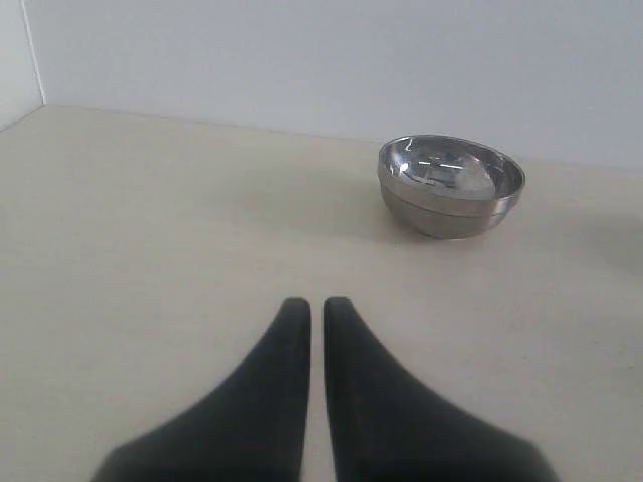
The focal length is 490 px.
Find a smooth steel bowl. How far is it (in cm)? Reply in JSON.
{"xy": [449, 186], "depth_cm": 50.7}
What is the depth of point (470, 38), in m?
0.588
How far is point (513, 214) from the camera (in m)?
0.555
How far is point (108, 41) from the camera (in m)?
0.653
